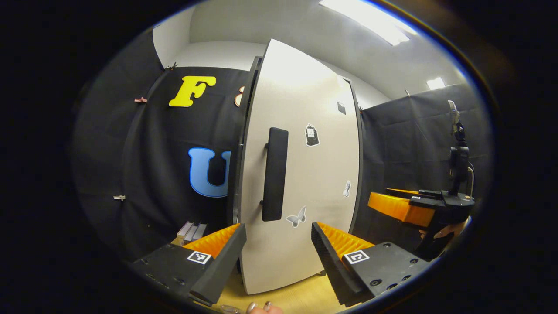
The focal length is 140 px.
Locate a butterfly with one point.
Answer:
(296, 219)

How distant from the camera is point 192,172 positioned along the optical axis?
66.9 cm

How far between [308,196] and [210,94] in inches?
36.83

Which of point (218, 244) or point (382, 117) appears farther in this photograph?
point (382, 117)

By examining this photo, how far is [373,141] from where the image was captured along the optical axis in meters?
1.097

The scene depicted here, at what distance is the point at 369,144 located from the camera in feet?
3.529

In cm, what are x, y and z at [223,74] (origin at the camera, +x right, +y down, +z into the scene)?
(-42.7, -75.1, 84.1)

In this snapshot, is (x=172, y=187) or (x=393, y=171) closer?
(x=172, y=187)

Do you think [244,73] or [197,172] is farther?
[244,73]

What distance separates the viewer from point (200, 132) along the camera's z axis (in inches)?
28.46

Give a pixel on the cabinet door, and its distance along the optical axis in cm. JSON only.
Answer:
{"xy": [305, 183], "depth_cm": 27.9}

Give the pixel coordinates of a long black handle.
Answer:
[274, 174]

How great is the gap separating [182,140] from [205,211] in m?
0.486

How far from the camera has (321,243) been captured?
0.341ft

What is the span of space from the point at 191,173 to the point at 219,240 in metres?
0.709

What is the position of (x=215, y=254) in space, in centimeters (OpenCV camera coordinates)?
(-5.0, 8.6, 7.8)

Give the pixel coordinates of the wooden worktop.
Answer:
(301, 294)

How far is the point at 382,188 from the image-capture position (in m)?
1.028

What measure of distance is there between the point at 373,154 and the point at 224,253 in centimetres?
135.1

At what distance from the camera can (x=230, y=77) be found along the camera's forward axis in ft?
2.815

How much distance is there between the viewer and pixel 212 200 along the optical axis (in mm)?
684
